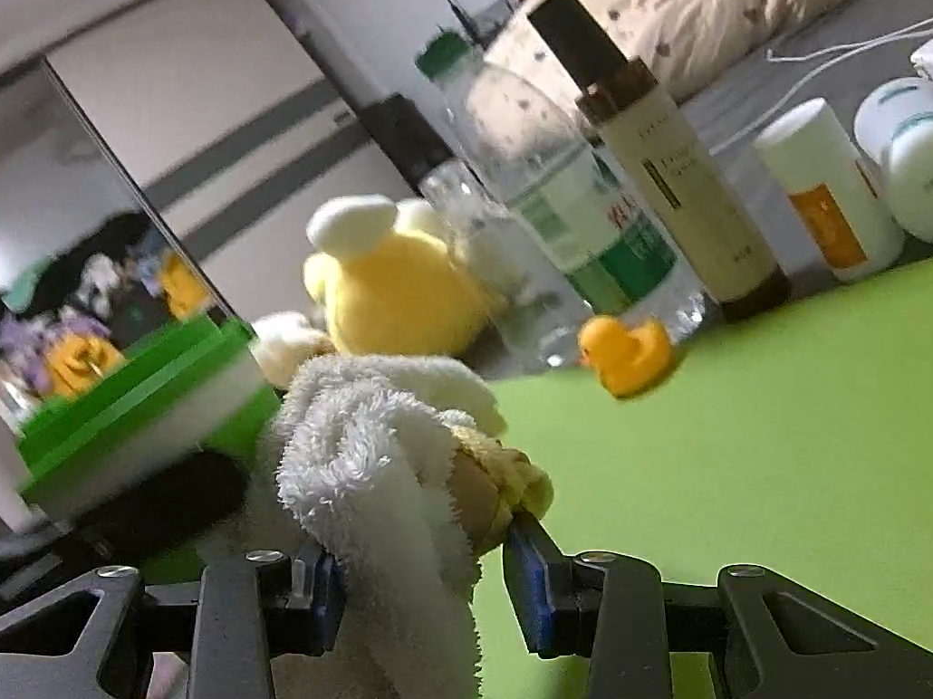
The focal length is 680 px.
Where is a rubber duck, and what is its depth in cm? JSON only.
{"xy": [628, 359], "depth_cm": 34.4}
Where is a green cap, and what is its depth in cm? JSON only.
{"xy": [447, 49], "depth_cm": 34.7}
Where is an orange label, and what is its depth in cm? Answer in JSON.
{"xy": [814, 204], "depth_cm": 27.0}
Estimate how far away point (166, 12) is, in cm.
234.4
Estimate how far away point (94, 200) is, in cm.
240.1
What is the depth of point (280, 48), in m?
2.636
